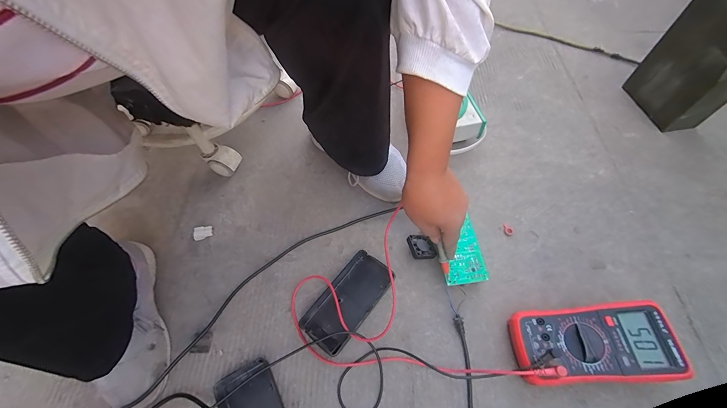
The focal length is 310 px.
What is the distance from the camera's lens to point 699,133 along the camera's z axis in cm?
60.5

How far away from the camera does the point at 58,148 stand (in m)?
0.26

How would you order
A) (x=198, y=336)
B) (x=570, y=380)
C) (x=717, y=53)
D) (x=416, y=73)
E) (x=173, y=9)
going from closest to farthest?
(x=173, y=9) < (x=416, y=73) < (x=570, y=380) < (x=198, y=336) < (x=717, y=53)

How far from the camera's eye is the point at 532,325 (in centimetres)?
40.5

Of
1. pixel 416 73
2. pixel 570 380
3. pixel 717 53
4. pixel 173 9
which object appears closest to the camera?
pixel 173 9

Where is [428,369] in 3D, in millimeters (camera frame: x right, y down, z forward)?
(88, 225, 416)

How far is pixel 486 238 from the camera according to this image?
0.51 metres

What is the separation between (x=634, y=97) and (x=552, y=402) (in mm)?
651

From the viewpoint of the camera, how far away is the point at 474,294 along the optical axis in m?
0.46

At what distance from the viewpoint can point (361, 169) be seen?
49.9cm

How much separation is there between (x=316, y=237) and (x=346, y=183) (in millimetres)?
120

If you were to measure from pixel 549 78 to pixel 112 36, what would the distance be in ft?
2.65

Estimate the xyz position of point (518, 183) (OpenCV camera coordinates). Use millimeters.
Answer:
(284, -37, 562)

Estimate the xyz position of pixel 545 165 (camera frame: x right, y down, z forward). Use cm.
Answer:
(34.4, -7.2, 58.0)

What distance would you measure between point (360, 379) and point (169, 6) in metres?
0.44

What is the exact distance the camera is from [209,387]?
16.43 inches

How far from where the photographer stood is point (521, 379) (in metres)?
0.41

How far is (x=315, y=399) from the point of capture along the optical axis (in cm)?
40.7

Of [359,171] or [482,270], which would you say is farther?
[359,171]

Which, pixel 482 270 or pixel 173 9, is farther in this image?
pixel 482 270

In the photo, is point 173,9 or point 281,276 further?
point 281,276

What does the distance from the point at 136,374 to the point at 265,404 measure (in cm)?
16.9

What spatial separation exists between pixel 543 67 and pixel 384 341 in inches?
28.33
